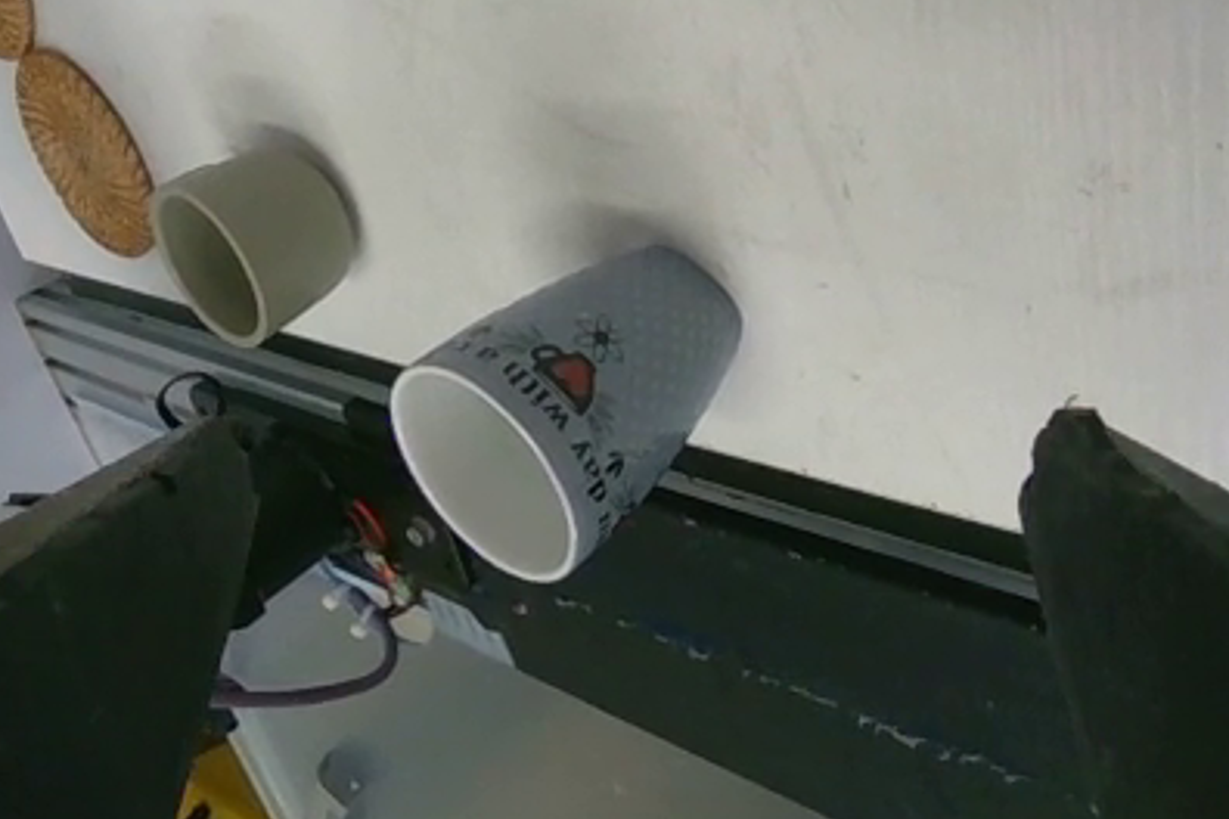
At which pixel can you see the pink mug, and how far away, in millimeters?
I don't see a pink mug.
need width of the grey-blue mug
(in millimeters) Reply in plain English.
From the image, the width of the grey-blue mug is estimated at 63 mm.
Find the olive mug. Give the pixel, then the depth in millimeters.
(252, 243), 469 mm
